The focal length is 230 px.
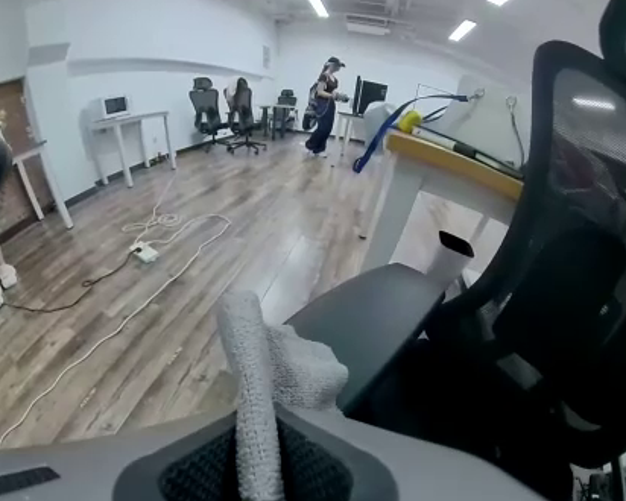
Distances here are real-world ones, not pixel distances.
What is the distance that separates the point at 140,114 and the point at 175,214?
4.969ft

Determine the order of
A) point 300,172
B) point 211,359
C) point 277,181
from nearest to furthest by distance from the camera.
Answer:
point 211,359
point 277,181
point 300,172

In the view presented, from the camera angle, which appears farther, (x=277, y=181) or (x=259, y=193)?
(x=277, y=181)

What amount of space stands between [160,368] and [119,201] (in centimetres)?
193.5

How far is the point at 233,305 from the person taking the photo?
0.11 metres

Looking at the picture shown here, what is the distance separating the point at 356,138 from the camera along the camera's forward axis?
5.25m

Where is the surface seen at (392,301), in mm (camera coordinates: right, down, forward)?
(75, 45, 208)

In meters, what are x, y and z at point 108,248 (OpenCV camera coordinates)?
(-1.323, -0.071, 1.148)

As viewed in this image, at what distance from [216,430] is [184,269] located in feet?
4.04

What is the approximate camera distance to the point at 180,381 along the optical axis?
620 millimetres

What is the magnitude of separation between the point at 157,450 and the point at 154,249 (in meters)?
1.49

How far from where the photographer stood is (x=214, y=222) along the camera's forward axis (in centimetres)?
157.6

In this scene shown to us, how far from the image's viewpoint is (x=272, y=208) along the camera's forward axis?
1.88 meters

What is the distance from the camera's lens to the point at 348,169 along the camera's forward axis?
10.893 feet

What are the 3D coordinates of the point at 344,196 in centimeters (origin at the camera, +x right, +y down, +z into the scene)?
(31.3, -53.7, 233.2)

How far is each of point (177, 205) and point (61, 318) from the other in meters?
1.28

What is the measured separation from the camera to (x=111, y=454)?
33mm

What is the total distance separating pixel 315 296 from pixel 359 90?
2926mm

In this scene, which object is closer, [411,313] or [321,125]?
[411,313]

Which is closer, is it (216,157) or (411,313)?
(411,313)

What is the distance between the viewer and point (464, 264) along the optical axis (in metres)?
1.21

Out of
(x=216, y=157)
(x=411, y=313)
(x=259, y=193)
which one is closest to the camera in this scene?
(x=411, y=313)

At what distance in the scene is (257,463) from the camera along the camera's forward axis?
53mm
